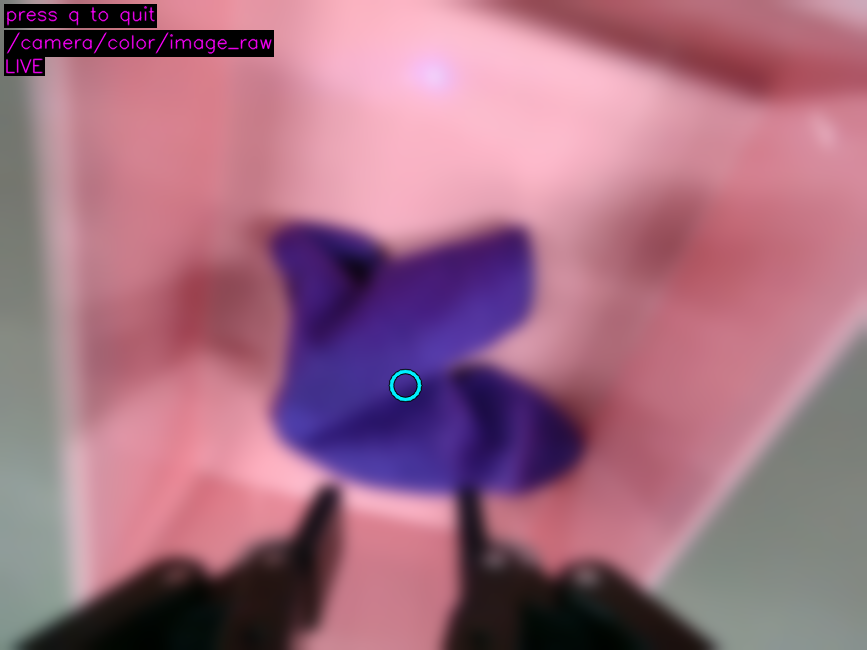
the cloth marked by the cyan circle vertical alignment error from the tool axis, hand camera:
Up by 0.023 m.
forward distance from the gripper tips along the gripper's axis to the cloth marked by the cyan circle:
0.083 m.
